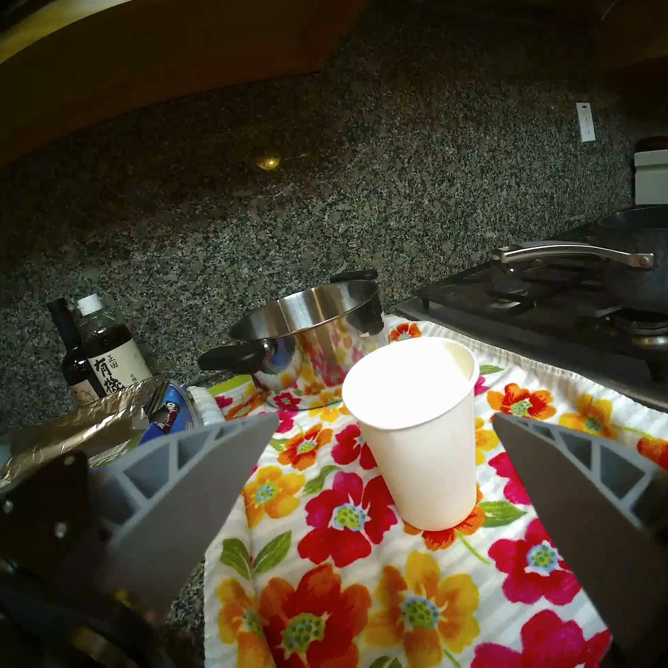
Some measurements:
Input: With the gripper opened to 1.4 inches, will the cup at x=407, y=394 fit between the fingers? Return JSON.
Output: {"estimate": false}
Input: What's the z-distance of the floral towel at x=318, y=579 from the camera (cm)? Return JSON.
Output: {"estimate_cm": 19.5}
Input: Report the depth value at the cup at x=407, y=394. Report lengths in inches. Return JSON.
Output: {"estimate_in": 9.0}
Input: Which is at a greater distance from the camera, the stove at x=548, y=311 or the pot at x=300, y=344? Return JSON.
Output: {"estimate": "stove"}
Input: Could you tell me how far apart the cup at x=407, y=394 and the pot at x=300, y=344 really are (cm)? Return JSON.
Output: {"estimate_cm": 14.9}
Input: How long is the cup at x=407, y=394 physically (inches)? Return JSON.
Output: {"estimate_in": 4.9}
